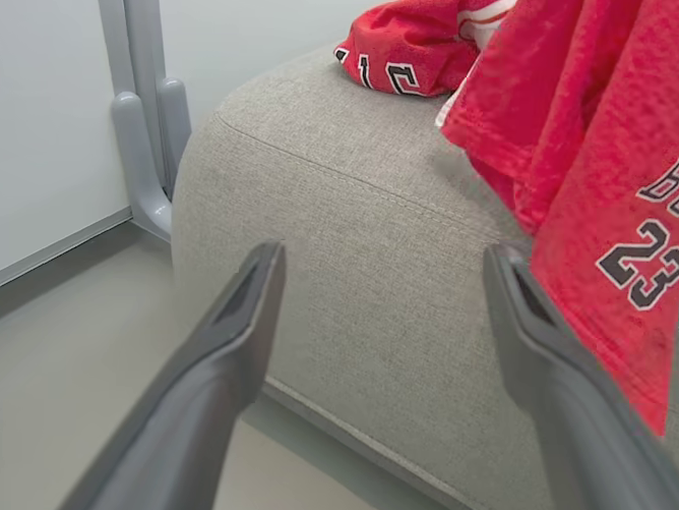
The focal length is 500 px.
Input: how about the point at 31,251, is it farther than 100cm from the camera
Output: No
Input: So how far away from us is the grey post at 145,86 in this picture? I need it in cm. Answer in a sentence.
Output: It's 66.1cm away.
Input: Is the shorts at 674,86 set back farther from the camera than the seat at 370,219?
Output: No
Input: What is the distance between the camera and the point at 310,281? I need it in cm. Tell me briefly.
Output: 37.6cm from the camera.
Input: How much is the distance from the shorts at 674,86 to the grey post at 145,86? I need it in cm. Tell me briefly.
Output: Best guess: 62.4cm.
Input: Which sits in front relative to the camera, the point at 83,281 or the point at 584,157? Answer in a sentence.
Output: The closer one is the point at 584,157.
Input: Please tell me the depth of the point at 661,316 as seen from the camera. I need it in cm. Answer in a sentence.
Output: I'd estimate 21.2cm.
